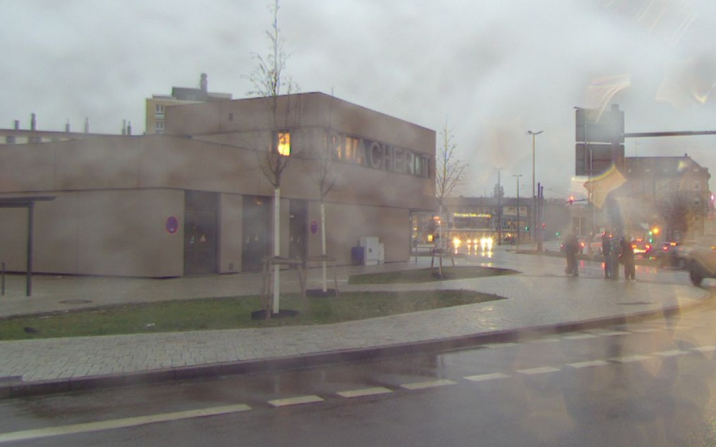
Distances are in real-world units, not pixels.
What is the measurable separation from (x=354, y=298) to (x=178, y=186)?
979 cm

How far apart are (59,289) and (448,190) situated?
13.2 m

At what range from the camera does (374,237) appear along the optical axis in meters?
35.1

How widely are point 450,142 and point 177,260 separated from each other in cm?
1046

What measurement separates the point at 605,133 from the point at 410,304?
1443 centimetres

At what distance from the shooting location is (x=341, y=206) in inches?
1313

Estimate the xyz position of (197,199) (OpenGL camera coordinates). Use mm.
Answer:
(-5461, 797, -24952)

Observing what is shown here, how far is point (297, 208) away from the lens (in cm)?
3095

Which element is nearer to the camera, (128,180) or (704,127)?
(128,180)

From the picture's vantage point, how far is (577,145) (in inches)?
1001

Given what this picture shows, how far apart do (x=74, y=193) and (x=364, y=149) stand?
14566mm

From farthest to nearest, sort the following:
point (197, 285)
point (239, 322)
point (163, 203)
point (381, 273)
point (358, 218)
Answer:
point (358, 218) → point (381, 273) → point (163, 203) → point (197, 285) → point (239, 322)

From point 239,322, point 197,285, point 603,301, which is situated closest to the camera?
point 239,322

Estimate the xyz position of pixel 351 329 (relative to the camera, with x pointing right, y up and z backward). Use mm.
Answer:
(-85, -1480, -10368)

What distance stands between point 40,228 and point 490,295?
58.0ft

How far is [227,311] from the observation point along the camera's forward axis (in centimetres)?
1404

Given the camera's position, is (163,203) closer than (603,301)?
No

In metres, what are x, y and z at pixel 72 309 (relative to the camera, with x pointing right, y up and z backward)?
(-6.23, -1.81, -16.22)

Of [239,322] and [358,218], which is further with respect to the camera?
[358,218]

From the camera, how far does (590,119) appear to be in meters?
25.4

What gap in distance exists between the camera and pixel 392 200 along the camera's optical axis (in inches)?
1499

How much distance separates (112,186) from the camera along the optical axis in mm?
24598

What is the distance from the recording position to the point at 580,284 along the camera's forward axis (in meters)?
19.2
